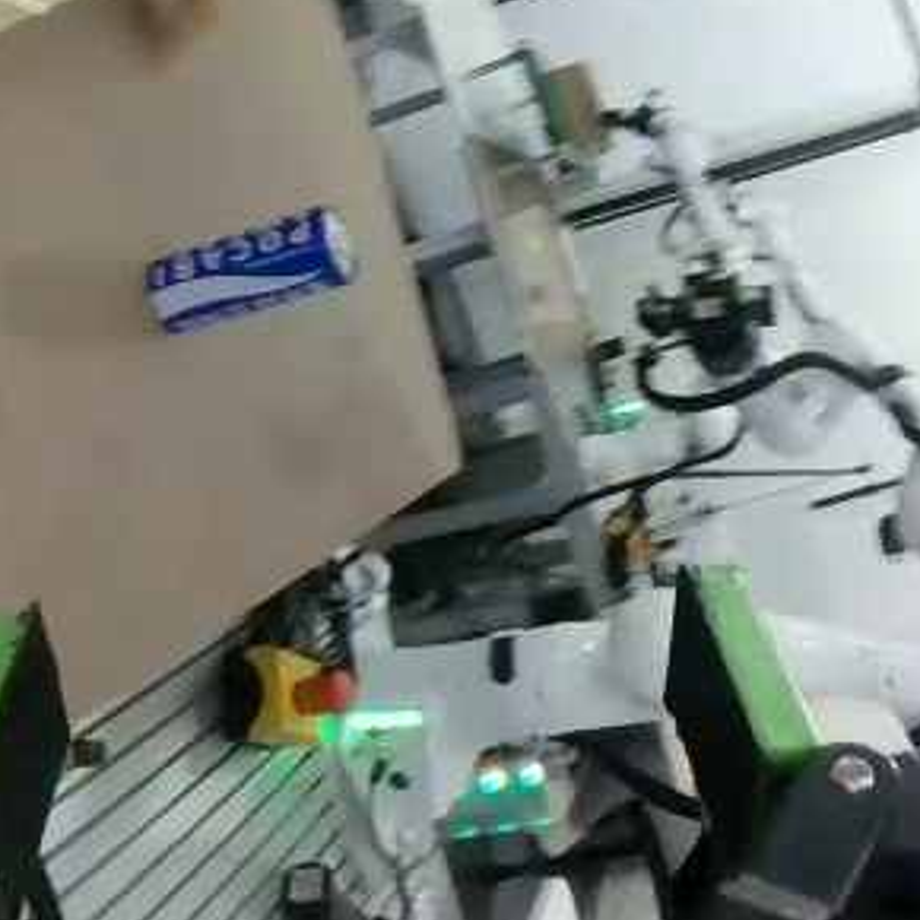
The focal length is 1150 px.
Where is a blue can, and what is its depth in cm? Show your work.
Pixel: (299, 255)
Edge pixels: (153, 305), (346, 240)
Span in pixels = √((346 - 153)² + (305 - 240)²) = 204 px
Real span ≈ 13.2 cm
Depth = focal length × real span / span in pixels = 1150 × 13.2 / 204 = 74.4 cm
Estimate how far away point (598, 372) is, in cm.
318.8
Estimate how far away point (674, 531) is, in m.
3.20
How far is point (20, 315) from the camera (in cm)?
60.8
